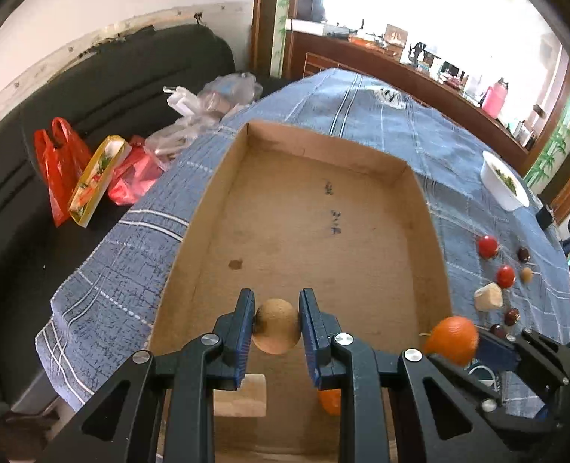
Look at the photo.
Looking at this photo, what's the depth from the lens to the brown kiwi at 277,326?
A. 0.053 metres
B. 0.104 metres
B.
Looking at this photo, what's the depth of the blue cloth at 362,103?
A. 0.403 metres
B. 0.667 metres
A.
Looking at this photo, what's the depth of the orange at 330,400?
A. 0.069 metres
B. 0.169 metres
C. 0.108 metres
C.
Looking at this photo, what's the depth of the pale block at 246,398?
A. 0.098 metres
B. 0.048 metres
A.
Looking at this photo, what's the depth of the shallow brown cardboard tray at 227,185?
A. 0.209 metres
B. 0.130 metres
A.
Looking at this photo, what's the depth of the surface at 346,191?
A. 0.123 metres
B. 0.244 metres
B.
